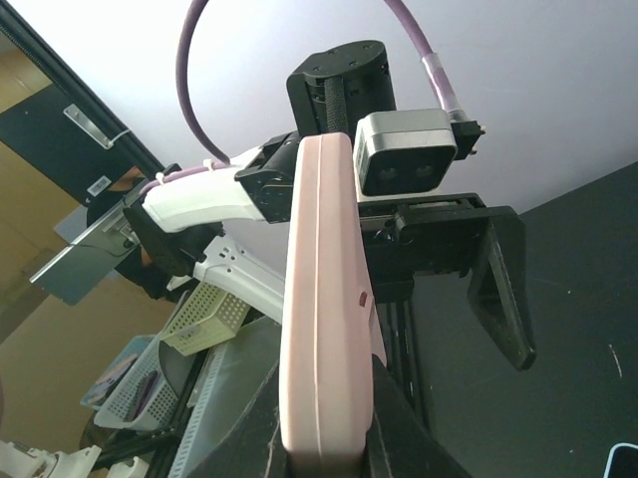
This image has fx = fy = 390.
In terms of depth, which comes first from the camera: the spot at (357, 46) or the spot at (540, 424)? Format: JSON
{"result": "spot at (357, 46)"}
For this image, determine the depth of the spot at (292, 277). (in cm) Roughly is fine. Format: JSON
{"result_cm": 8}
Compare the depth of the spot at (75, 228) and the spot at (55, 417); which is closer to the camera? Format: JSON
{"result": "spot at (55, 417)"}
Let me check the distance from the spot at (75, 228) to the spot at (323, 26). (in cm) Roughly is fine. Format: JSON
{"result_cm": 348}
